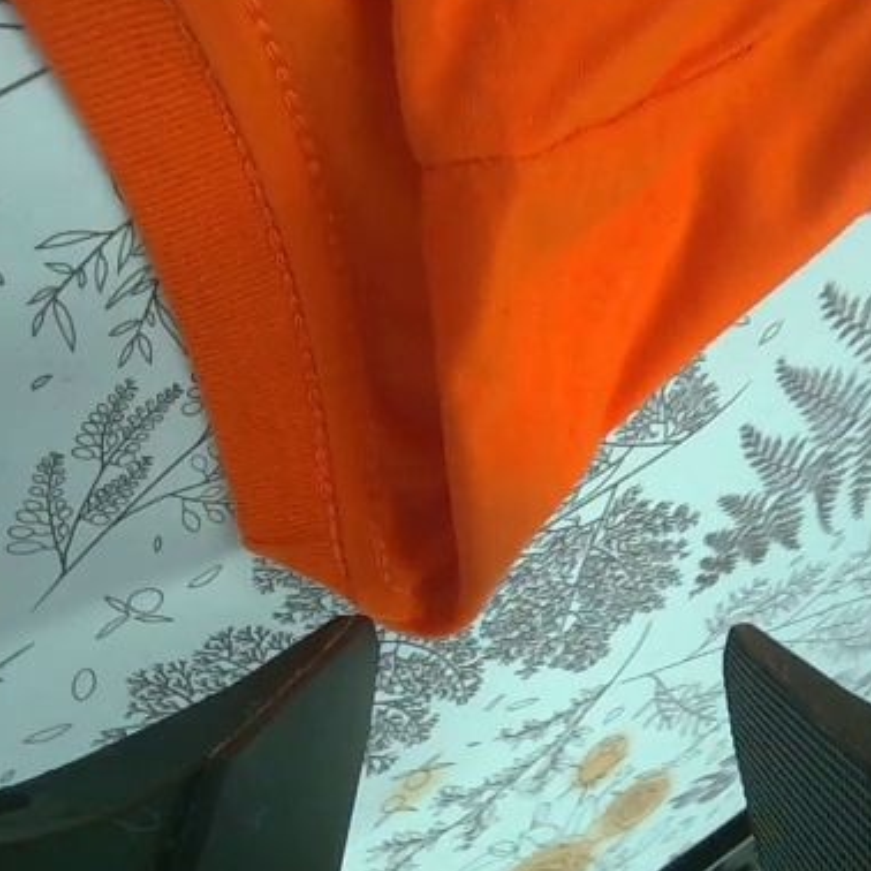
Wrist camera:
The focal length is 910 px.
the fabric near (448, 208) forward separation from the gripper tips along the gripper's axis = 2.2 cm
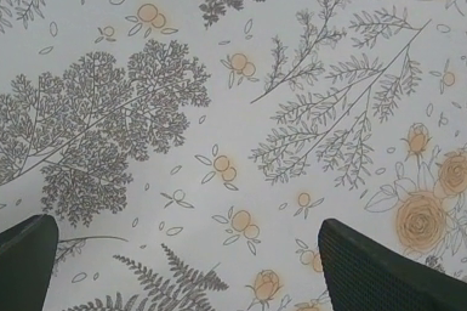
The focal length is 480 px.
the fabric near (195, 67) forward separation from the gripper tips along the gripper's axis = 14.0 cm
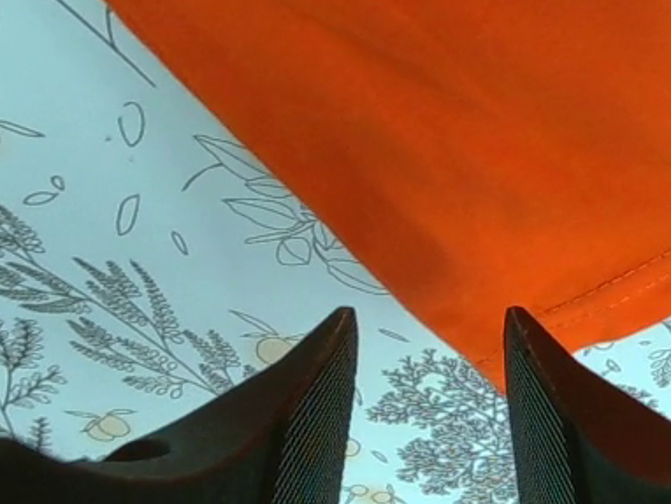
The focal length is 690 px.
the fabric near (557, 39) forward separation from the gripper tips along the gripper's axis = 3.8 cm
